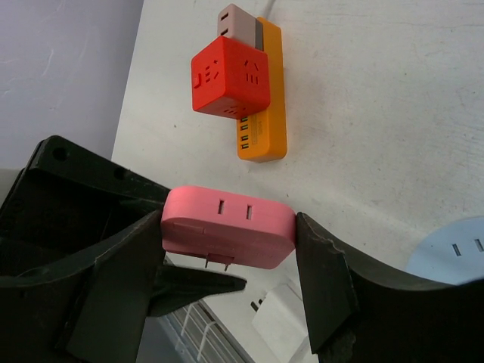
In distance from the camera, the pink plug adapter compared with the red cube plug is closer.
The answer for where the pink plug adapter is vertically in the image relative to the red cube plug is down.
